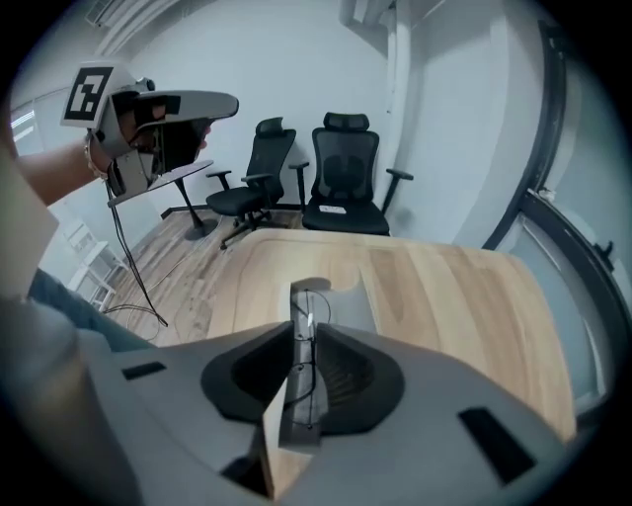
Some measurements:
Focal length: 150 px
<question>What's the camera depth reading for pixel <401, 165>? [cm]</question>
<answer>about 103.4 centimetres</answer>
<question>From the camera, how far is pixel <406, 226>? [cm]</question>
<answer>about 103.5 centimetres</answer>
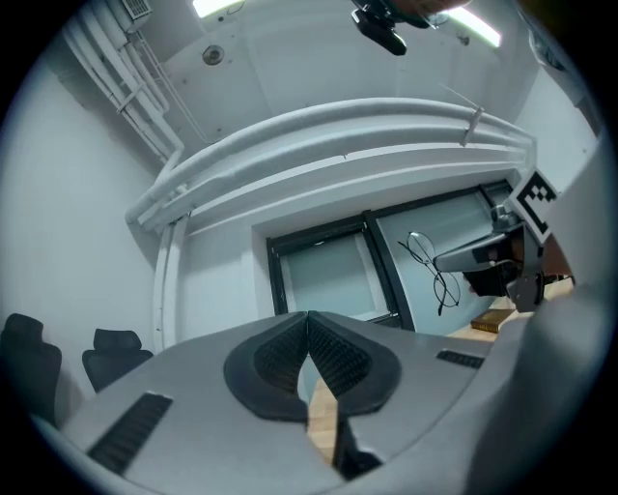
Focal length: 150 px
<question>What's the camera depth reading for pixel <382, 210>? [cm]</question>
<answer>about 124.1 centimetres</answer>
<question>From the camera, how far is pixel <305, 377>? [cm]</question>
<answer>about 90.5 centimetres</answer>
